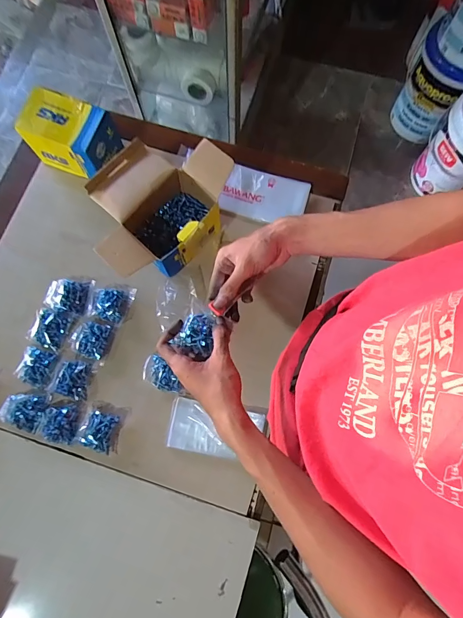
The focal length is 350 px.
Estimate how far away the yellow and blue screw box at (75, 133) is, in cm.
66.7
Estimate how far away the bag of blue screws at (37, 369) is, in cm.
60.3
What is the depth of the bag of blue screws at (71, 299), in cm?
63.9
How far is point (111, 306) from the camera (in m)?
0.627
